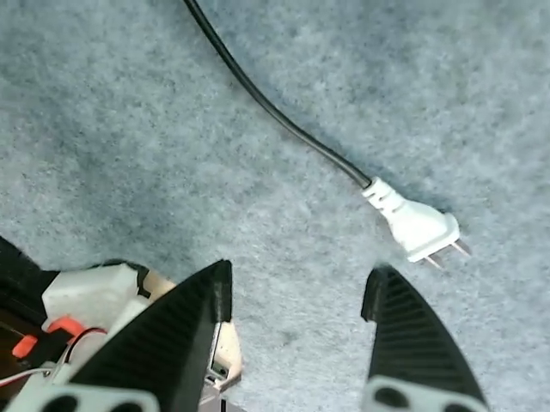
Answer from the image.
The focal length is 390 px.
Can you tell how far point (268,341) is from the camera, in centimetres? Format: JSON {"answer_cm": 24.0}
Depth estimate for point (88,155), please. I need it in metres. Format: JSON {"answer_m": 0.176}
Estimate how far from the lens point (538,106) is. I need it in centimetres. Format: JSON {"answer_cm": 13.3}
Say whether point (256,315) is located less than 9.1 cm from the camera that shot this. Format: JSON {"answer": false}
